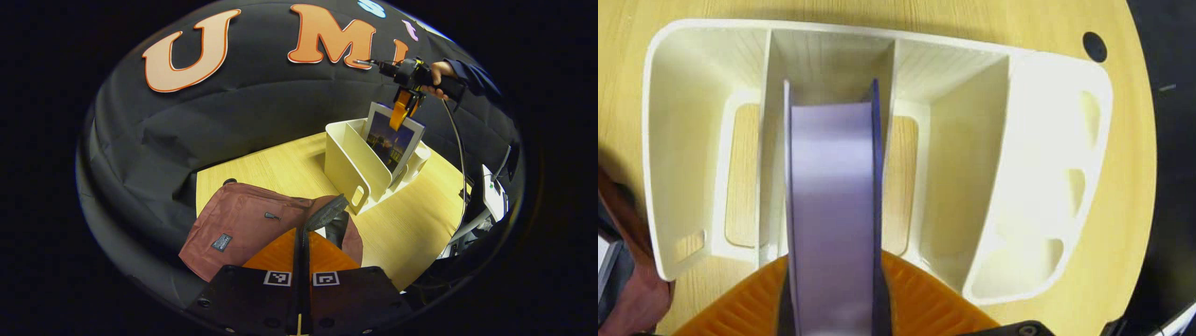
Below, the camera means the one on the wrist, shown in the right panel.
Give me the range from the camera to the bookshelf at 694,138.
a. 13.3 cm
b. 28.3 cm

b

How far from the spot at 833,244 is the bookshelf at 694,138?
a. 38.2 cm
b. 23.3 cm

b

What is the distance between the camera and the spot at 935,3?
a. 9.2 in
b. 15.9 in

b

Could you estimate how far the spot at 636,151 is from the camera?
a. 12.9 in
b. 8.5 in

a

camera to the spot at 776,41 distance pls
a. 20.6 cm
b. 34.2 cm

a

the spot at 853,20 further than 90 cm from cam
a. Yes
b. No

b

